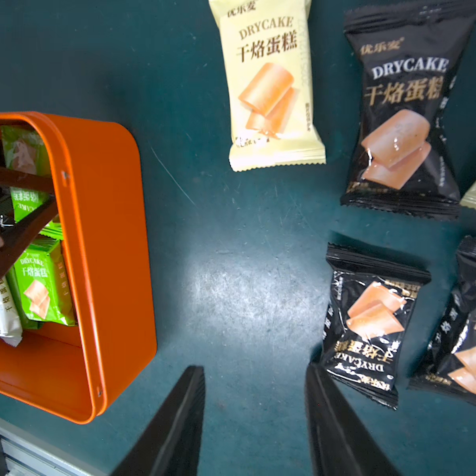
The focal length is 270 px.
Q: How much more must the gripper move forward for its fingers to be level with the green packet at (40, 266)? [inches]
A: 4.3in
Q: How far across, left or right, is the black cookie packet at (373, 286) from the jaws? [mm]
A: 64mm right
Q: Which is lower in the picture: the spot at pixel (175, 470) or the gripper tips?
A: The spot at pixel (175, 470)
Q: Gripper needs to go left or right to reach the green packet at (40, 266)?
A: Left
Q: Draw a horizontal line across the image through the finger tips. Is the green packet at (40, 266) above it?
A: Yes
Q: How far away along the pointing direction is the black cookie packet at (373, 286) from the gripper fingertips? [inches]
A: 2.2in
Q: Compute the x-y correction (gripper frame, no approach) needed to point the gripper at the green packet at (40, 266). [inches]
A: 6.4in left / 1.0in down
